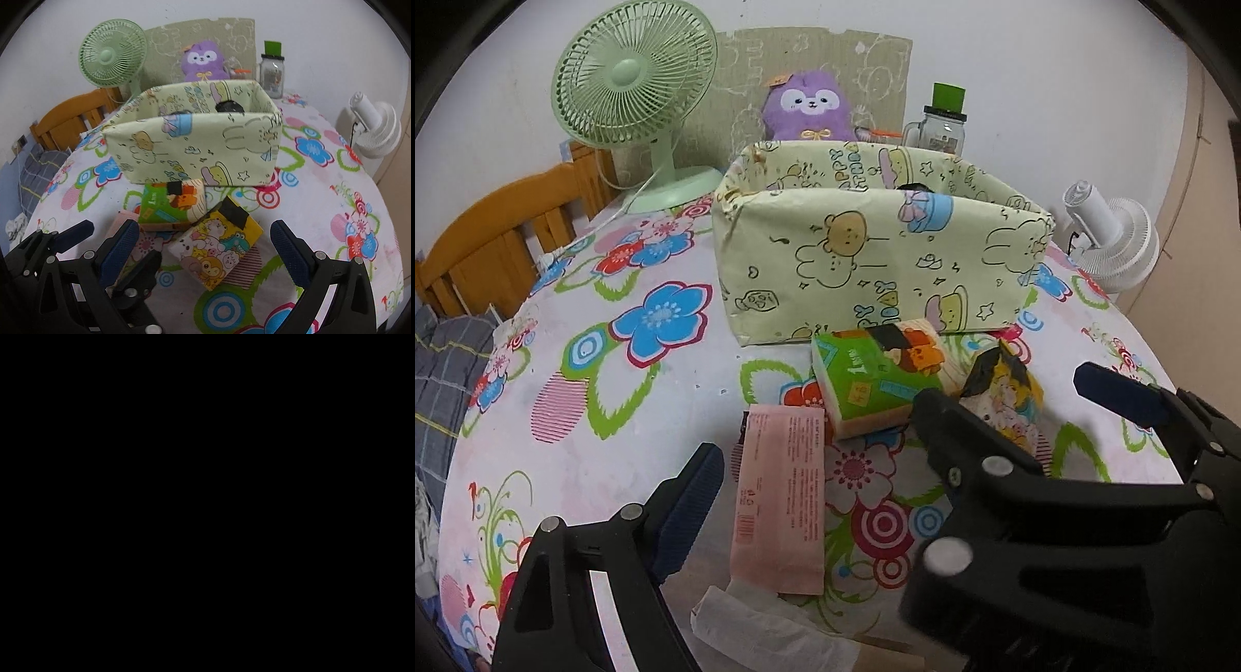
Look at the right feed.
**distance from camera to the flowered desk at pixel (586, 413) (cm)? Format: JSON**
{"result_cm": 15.5}

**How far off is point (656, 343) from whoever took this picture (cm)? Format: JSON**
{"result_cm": 19.6}

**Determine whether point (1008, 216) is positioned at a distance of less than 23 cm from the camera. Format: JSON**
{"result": true}

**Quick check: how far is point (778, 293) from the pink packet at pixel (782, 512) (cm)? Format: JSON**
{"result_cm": 10.6}

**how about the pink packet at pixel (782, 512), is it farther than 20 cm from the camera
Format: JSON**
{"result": false}

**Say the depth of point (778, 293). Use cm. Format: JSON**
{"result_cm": 16.1}

